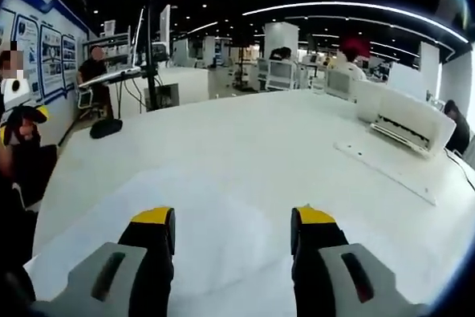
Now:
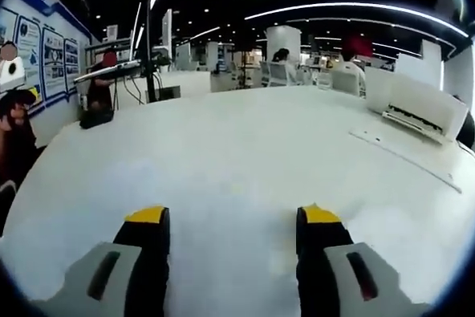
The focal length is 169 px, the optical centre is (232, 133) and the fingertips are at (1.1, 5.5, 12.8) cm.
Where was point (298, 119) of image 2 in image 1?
[291, 132]
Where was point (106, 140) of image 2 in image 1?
[115, 150]
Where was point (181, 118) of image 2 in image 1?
[184, 126]
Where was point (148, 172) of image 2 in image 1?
[155, 181]
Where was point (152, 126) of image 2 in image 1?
[158, 135]
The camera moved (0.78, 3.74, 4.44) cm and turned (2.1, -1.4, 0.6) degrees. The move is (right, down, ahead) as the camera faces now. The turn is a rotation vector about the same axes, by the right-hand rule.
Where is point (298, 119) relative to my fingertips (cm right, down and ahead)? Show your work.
Match in image 1: (291, 132)
Lens distortion: small
Corrected for the turn = (291, 132) rotated by (-2.1, 1.4, -0.6) degrees = (296, 138)
Shift in y = 138 − 119 = 19 px
Pixels from centre = 138 − 133 = 5 px
Depth = (focal length × move down − pixels from centre × move ahead) ÷ shift = (169 × 3.74 − 5 × 4.44) ÷ 19 = (632.06 − 22.2) ÷ 19 = 609.86 ÷ 19 = 32.1 cm
Right of the camera ≈ 13.4 cm
Down from the camera ≈ -2.8 cm
Offset = (right, down, depth) − fingertips = (13.4, -2.8, 32.1) − (1.1, 5.5, 12.8) = (12.3, -8.3, 19.3) cm
Would the fingertips close on that exact spot? no
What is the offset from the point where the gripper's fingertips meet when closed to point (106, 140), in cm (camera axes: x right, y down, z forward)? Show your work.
Match in image 1: (115, 150)
Lens distortion: too large to triangulate
Depth by eye ≈ 23.3 cm
Right of the camera ≈ -21.8 cm
Down from the camera ≈ 1.3 cm
Offset = (right, down, depth) − fingertips = (-21.8, 1.3, 23.3) − (1.1, 5.5, 12.8) = (-22.9, -4.2, 10.5) cm
Would the fingertips close on that exact spot? no
